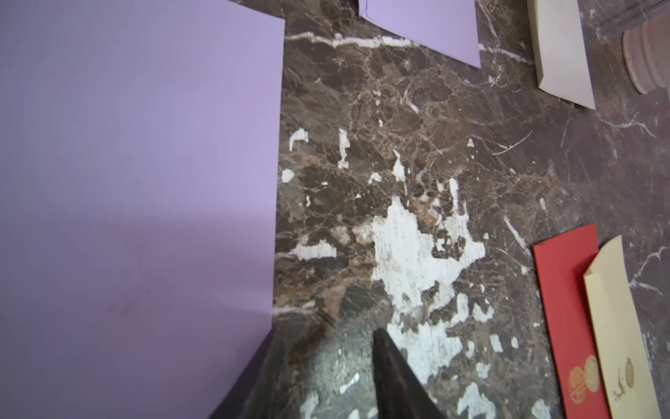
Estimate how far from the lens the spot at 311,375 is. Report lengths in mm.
Its depth is about 103 millimeters.
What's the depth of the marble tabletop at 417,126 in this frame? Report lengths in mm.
Approximately 147 millimeters.
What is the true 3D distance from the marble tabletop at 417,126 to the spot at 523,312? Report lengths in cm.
I'd say 15.0 centimeters.
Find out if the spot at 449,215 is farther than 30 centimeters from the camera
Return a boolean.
false
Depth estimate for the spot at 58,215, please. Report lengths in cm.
It's about 7.5 centimeters away.
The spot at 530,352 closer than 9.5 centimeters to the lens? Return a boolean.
false
